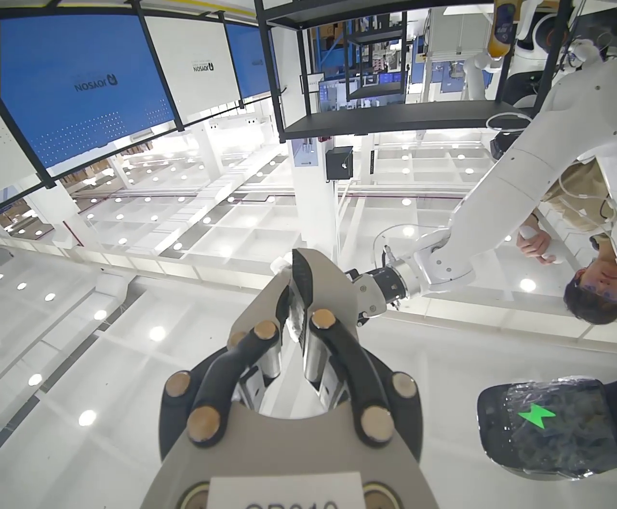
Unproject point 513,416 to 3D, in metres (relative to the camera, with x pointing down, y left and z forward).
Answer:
(0.280, -0.370, 0.371)

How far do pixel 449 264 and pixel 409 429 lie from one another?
36.2 cm

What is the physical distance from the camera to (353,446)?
5.3 cm

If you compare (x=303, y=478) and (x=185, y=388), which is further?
(x=185, y=388)

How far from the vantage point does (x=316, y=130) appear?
803 millimetres

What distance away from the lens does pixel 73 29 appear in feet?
4.54

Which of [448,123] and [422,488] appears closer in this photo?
[422,488]

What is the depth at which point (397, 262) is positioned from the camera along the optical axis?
0.39 meters

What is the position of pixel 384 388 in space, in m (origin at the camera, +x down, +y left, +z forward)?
(0.039, -0.024, 0.067)

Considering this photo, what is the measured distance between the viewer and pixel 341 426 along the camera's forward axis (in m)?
0.06

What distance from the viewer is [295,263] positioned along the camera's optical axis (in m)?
0.11

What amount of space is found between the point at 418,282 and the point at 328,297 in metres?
0.33

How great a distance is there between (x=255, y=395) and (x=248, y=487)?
3.1 cm

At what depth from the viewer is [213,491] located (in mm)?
47

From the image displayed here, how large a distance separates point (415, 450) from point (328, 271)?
6.7 centimetres

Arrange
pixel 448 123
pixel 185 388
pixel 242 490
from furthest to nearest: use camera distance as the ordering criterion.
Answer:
1. pixel 448 123
2. pixel 185 388
3. pixel 242 490

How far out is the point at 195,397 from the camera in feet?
0.22

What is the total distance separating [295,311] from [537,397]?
522mm

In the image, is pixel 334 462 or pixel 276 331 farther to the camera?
pixel 276 331

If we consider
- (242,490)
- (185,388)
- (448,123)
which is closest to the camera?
(242,490)

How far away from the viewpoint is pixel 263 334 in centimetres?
8.0

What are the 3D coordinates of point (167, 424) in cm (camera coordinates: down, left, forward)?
(4.6, 3.6, 6.1)
